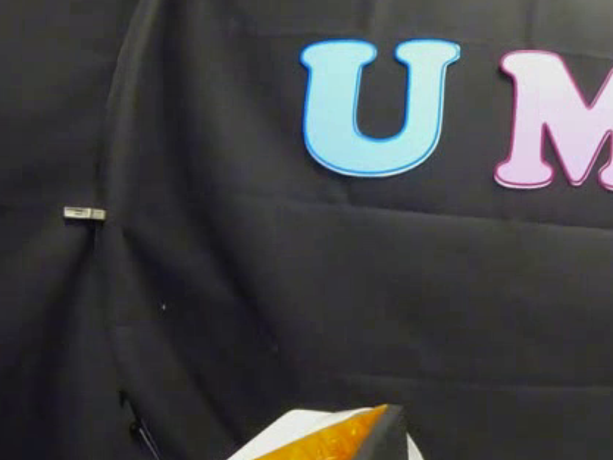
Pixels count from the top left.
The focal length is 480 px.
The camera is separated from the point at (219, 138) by 104.0 cm.
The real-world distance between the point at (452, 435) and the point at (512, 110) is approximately 79.2 cm.
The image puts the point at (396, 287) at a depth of 91.8 cm.
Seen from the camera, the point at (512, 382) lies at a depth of 85.9 cm.
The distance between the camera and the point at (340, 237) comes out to 95.1 cm.
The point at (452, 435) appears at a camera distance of 92.4 cm.
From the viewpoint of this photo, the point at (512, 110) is 83.9 cm away.
